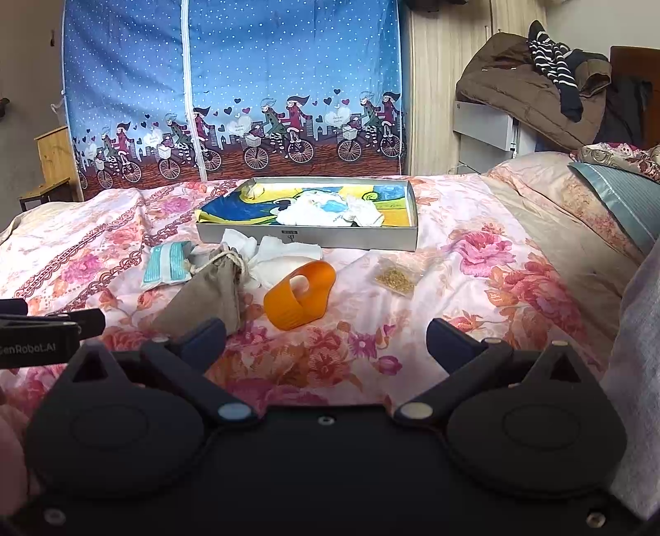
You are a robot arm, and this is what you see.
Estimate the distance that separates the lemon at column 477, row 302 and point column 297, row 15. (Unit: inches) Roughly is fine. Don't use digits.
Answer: no lemon visible
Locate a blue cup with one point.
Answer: not in this picture
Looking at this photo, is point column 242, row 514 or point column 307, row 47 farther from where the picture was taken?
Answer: point column 307, row 47
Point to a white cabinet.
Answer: column 491, row 124
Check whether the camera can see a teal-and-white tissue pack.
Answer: yes
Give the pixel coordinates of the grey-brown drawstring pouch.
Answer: column 206, row 293
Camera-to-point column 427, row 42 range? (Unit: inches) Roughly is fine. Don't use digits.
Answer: thirty-nine inches
